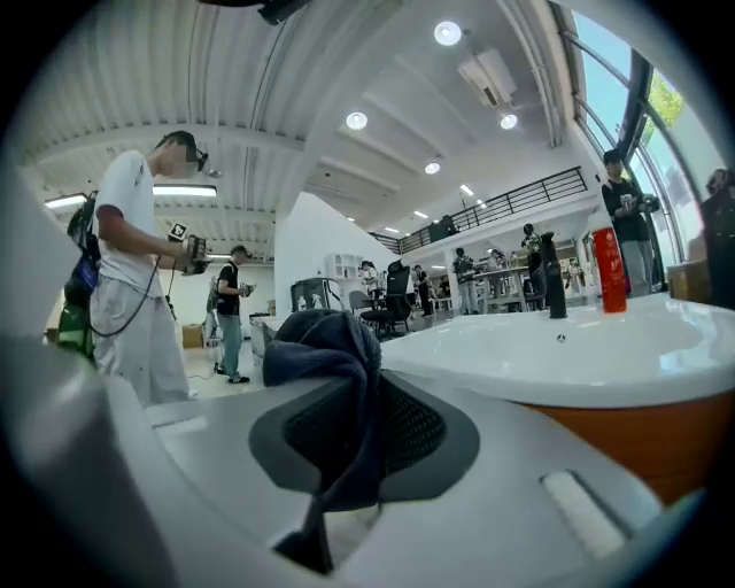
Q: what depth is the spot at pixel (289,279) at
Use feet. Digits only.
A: 10.6
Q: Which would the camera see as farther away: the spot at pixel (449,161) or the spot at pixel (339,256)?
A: spot at pixel (449,161)
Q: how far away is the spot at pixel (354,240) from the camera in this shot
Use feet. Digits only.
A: 15.9
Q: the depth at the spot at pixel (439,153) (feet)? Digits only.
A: 18.6
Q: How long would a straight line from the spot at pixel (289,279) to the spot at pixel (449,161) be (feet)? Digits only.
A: 24.7
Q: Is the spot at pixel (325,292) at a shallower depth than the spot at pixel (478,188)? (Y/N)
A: Y
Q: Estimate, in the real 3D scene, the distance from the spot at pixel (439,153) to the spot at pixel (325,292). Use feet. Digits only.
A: 23.4
